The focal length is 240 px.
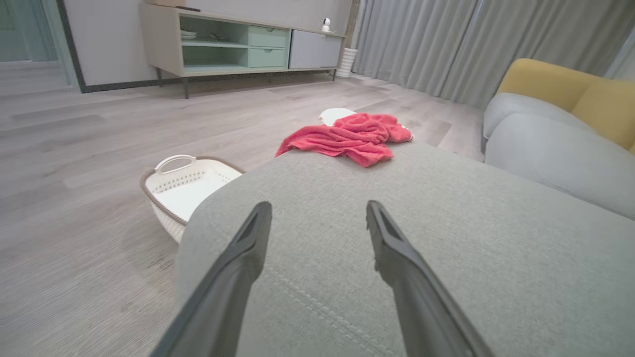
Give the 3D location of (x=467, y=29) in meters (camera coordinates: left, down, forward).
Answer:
(-1.839, -1.989, 2.893)

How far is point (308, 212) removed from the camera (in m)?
0.280

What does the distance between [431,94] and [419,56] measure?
1.790 feet

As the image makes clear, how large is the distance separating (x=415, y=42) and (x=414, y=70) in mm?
358

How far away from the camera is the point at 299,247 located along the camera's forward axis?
24.5 cm

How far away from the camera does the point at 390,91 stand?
2991mm

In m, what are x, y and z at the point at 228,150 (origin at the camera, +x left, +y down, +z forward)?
(0.407, -0.178, 1.106)

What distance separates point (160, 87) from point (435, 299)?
212.7 cm

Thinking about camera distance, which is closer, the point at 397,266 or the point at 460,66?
the point at 397,266

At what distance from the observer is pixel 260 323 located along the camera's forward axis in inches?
8.95

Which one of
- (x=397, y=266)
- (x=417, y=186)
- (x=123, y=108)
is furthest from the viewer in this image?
(x=123, y=108)

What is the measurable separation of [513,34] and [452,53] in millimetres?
652

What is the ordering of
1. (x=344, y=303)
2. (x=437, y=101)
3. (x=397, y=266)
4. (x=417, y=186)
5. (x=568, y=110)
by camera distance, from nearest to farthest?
(x=397, y=266) → (x=344, y=303) → (x=417, y=186) → (x=568, y=110) → (x=437, y=101)

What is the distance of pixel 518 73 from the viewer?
7.192 ft

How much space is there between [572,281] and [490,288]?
97mm

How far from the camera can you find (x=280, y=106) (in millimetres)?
1773

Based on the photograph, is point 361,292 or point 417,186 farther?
point 417,186

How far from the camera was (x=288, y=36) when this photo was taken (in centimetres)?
203.2

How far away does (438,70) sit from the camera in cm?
324.3

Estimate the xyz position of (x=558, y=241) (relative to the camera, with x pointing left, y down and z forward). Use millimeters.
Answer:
(-289, 62, 278)

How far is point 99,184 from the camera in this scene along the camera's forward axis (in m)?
0.775

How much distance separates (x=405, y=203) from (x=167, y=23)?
1.725m

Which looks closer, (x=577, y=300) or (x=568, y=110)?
(x=577, y=300)
